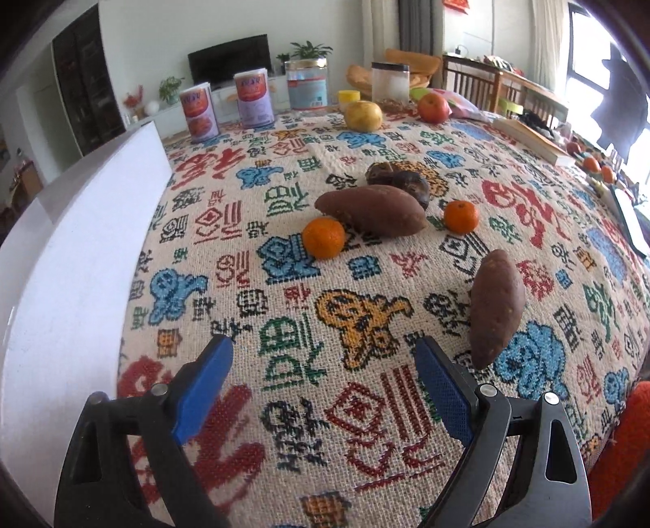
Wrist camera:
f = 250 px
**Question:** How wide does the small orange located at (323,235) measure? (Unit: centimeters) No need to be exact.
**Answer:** 3 cm

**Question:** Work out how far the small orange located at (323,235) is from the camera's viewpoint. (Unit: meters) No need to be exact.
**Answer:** 0.18 m

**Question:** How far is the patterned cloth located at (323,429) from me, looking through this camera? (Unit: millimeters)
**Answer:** 112 mm

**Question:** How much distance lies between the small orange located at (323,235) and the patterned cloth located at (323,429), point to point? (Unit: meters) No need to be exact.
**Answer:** 0.13 m

